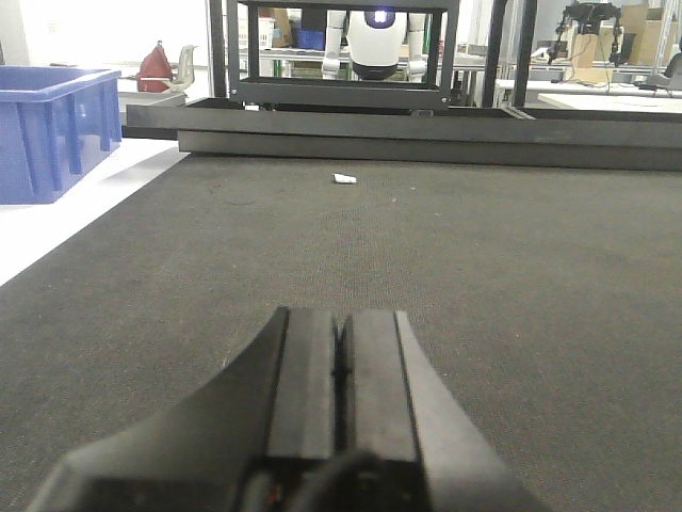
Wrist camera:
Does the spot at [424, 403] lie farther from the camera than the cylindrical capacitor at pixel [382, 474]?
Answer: I can't find the cylindrical capacitor in this picture.
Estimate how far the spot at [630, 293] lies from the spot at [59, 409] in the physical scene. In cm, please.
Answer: 46.6cm
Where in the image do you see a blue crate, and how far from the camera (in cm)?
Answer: [48, 128], 72.4cm
